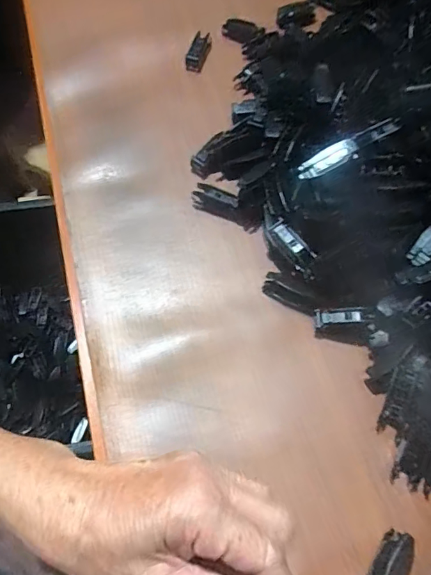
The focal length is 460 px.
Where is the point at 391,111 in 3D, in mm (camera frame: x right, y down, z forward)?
(151, -151, 394)

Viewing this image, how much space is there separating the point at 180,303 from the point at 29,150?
0.749m

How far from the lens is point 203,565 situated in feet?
0.713

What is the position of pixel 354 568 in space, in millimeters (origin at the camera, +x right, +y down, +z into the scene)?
(89, 180, 296)

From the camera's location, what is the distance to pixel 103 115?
18.19 inches

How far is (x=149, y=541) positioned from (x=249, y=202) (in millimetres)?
287

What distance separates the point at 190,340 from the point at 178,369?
2.4 cm

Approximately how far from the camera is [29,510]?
0.216 m

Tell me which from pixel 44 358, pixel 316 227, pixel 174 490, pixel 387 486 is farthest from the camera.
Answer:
pixel 44 358

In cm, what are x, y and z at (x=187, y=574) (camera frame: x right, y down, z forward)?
(-1.3, 13.2, 21.2)

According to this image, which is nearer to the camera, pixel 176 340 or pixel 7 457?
pixel 7 457

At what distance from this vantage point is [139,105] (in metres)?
0.463

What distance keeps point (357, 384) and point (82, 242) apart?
257 mm

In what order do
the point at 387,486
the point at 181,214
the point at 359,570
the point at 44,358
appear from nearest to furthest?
the point at 359,570, the point at 387,486, the point at 181,214, the point at 44,358

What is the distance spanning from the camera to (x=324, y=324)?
0.363 m

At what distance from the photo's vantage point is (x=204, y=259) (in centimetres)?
40.3

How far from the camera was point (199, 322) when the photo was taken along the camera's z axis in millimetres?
368

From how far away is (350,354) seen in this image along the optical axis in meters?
0.367

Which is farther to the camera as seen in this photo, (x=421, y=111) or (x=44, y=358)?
(x=44, y=358)

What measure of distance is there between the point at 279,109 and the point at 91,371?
0.288 meters

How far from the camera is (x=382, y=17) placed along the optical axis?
0.443 m

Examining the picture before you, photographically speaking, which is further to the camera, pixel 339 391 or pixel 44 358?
pixel 44 358

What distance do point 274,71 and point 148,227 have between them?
0.725ft
